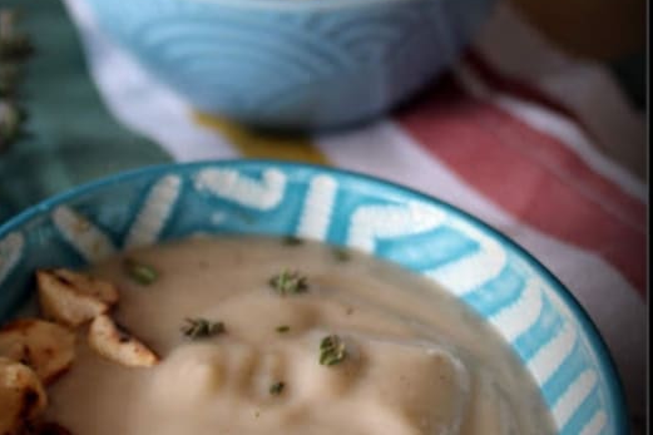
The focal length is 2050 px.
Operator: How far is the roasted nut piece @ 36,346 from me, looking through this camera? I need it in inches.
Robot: 16.2 inches
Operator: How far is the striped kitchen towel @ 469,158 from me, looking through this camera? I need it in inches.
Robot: 20.9 inches
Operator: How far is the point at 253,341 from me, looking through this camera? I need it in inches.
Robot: 16.4 inches
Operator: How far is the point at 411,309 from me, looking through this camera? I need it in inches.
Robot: 16.9 inches
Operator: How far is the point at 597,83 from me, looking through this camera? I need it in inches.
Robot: 21.9 inches
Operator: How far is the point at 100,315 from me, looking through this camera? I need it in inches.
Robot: 16.4 inches
